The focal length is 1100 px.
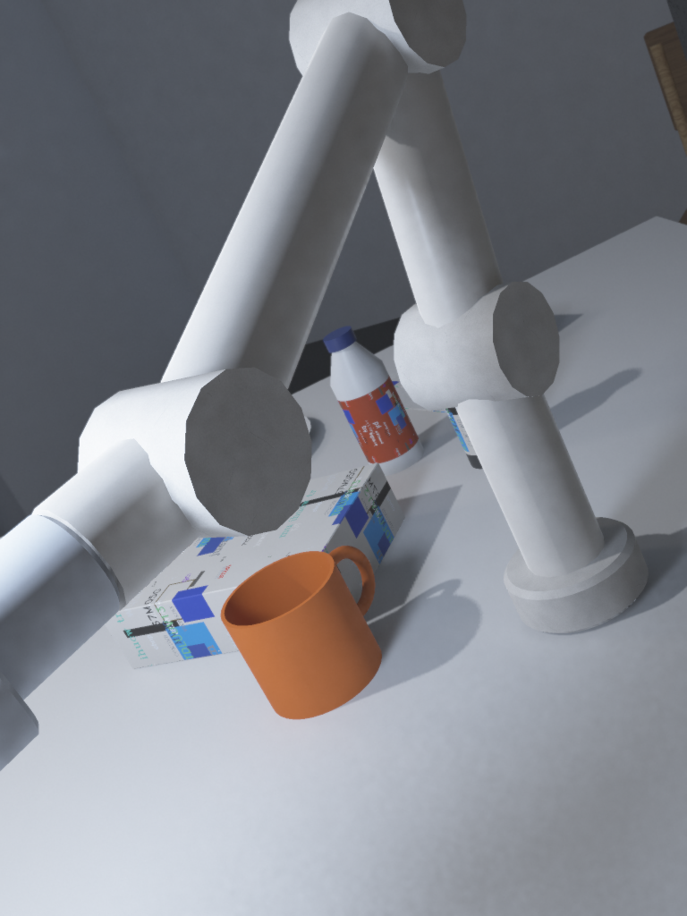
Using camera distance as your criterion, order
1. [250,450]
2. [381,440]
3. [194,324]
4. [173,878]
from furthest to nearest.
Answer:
[381,440] → [173,878] → [194,324] → [250,450]

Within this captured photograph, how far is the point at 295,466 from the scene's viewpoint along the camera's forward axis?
1.558 feet

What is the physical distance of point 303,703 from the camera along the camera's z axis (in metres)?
0.763

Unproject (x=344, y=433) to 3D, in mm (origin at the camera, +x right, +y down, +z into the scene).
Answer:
(2, -28, 1254)

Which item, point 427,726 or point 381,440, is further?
point 381,440

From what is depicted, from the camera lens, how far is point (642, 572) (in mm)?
723

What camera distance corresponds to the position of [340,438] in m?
1.245

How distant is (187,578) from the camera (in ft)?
3.035

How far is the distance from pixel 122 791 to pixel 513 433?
386 mm

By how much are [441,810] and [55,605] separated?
1.000ft

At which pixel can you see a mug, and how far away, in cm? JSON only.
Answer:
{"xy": [309, 638], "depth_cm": 74.5}

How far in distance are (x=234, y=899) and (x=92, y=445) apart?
30.9 cm

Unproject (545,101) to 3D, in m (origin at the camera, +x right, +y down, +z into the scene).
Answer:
(0.711, -1.256, 3.860)

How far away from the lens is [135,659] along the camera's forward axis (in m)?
0.952

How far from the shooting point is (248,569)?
34.87 inches

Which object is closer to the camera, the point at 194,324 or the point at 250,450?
the point at 250,450

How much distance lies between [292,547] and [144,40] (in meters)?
4.055

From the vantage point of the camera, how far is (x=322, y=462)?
47.42 inches
